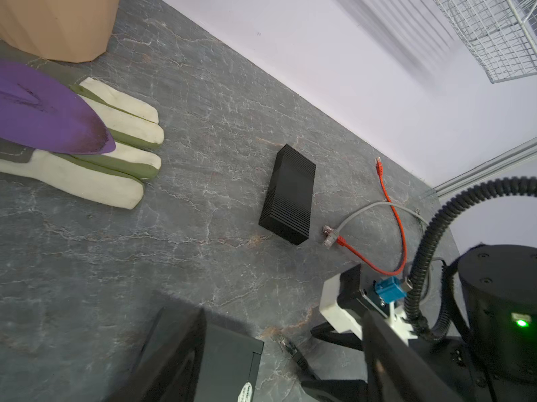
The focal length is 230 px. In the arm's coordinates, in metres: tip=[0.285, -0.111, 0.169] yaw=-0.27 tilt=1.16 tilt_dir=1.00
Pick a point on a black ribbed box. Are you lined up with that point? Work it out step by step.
Black ribbed box: pixel (287, 195)
Going straight down, the gripper lands at: (175, 348)
Error right in the image: about 0.104 m
Error up in the image: about 0.175 m
Image right, in the arm's axes = (cos(yaw), sin(yaw)) = (cos(-0.27), sin(-0.27)) = (0.964, -0.267)
Image up, in the arm's axes = (-sin(yaw), cos(yaw)) = (0.267, 0.964)
Move = error right * image right + error up * image up = 0.104 * (0.964, -0.267) + 0.175 * (0.267, 0.964) = (0.147, 0.141) m
Goal = tip + move = (0.285, -0.111) + (0.147, 0.141) = (0.432, 0.030) m
Length of the move = sqrt(0.147^2 + 0.141^2) = 0.204 m
Lined up (within 0.02 m)? 0.204 >= 0.02, so no
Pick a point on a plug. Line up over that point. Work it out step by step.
Plug: pixel (289, 347)
Going straight down, the gripper lands at: (175, 348)
Error right in the image: about 0.123 m
Error up in the image: about 0.003 m
Image right, in the arm's axes = (cos(yaw), sin(yaw)) = (cos(-0.27), sin(-0.27)) = (0.964, -0.267)
Image up, in the arm's axes = (-sin(yaw), cos(yaw)) = (0.267, 0.964)
Move = error right * image right + error up * image up = 0.123 * (0.964, -0.267) + 0.003 * (0.267, 0.964) = (0.119, -0.030) m
Goal = tip + move = (0.285, -0.111) + (0.119, -0.030) = (0.404, -0.141) m
Length of the move = sqrt(0.119^2 + (-0.030)^2) = 0.123 m
Already lined up (within 0.02 m)? 0.123 >= 0.02, so no
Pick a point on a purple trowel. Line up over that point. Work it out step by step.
Purple trowel: pixel (29, 108)
Going straight down, the gripper lands at: (175, 348)
Error right in the image: about -0.164 m
Error up in the image: about 0.157 m
Image right, in the arm's axes = (cos(yaw), sin(yaw)) = (cos(-0.27), sin(-0.27)) = (0.964, -0.267)
Image up, in the arm's axes = (-sin(yaw), cos(yaw)) = (0.267, 0.964)
Move = error right * image right + error up * image up = -0.164 * (0.964, -0.267) + 0.157 * (0.267, 0.964) = (-0.116, 0.195) m
Goal = tip + move = (0.285, -0.111) + (-0.116, 0.195) = (0.169, 0.084) m
Length of the move = sqrt((-0.116)^2 + 0.195^2) = 0.227 m
Already lined up (within 0.02 m)? 0.227 >= 0.02, so no
